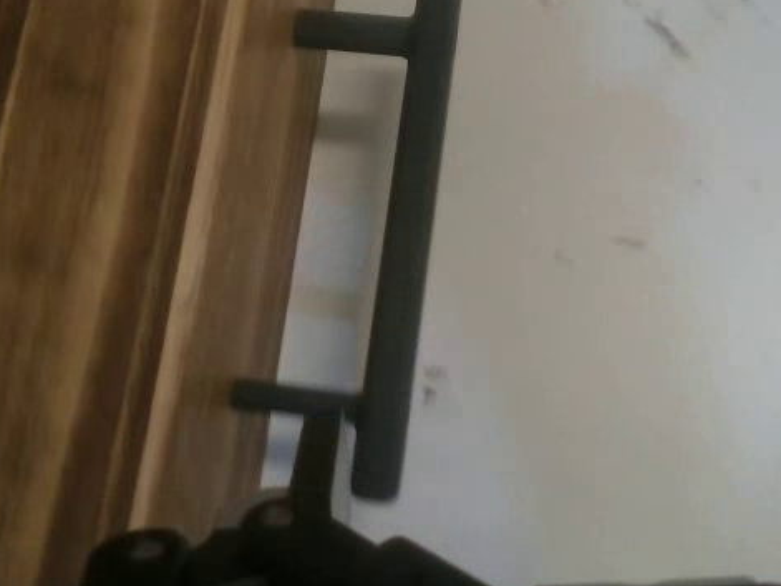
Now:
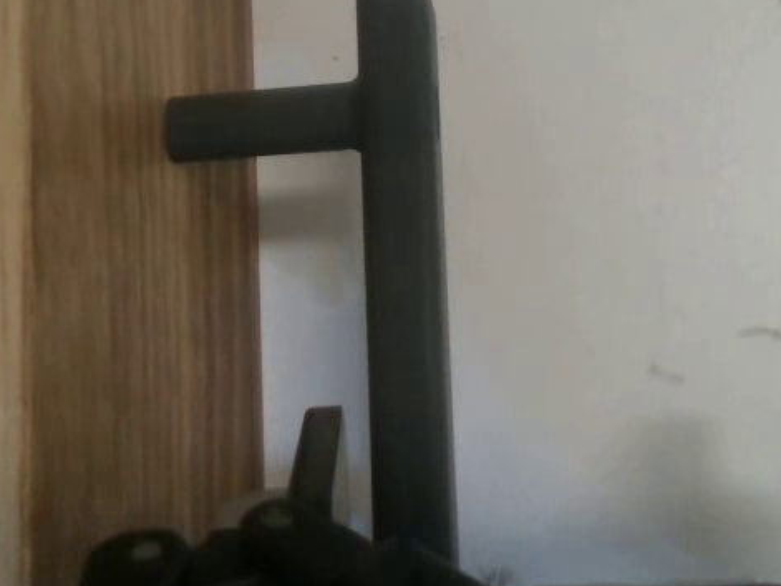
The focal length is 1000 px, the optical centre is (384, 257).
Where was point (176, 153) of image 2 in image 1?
[298, 41]
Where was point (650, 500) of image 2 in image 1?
[542, 333]
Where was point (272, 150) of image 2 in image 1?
[355, 49]
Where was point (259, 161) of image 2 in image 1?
[323, 90]
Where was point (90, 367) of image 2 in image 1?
[249, 119]
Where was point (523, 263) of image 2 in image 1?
[485, 178]
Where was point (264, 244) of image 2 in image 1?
[317, 142]
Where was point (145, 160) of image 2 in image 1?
[284, 34]
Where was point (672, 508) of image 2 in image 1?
[555, 340]
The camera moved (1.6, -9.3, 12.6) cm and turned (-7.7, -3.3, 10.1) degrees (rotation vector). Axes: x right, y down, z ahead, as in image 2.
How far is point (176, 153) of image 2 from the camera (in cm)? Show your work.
Match in image 1: (298, 41)
Lens distortion: small
With the camera's turn undone = (298, 41) rotated by (7.7, 3.3, -10.1) degrees = (304, -88)
Shift in y = -88 - 153 = -241 px
Pixels from centre = -88 - 257 = -345 px
Depth = (focal length · move down - pixels from centre · move ahead) / shift = (1000 · (-9.3) - (-345) · 12.6) / (-241) = (-9300 - (-4347)) / (-241) = -4953 / (-241) = 20.6 cm
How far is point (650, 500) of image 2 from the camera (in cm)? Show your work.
Match in image 1: (542, 333)
Lens distortion: small
With the camera's turn undone = (542, 333) rotated by (7.7, 3.3, -10.1) degrees = (601, 165)
Shift in y = 165 - 500 = -335 px
Pixels from centre = 165 - 257 = -92 px
Depth = (focal length · move down - pixels from centre · move ahead) / shift = (1000 · (-9.3) - (-92) · 12.6) / (-335) = (-9300 - (-1159.2)) / (-335) = -8140.8 / (-335) = 24.3 cm
